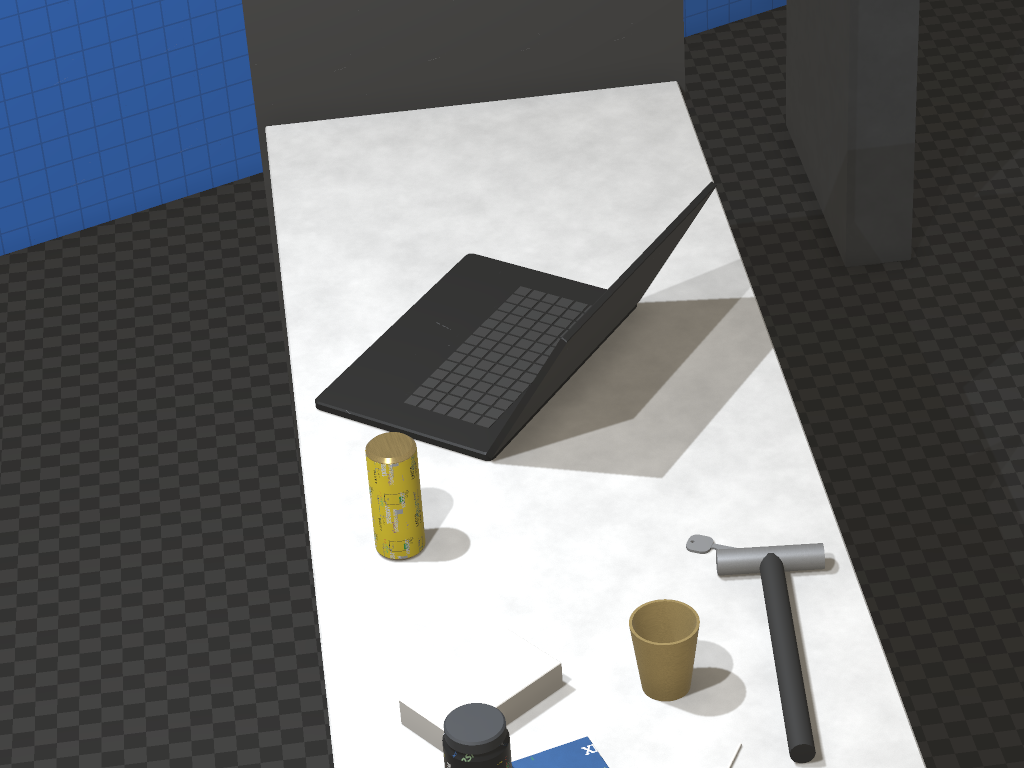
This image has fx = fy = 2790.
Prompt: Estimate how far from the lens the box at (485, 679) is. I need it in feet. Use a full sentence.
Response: Along the camera's viewing axis, the box at (485, 679) is 8.9 feet out.

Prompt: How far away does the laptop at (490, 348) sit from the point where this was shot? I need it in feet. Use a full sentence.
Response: The laptop at (490, 348) lies at roughly 10.5 feet from the camera.

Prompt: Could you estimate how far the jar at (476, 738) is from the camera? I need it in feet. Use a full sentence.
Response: In camera coordinates, the jar at (476, 738) has a depth of 8.1 feet.

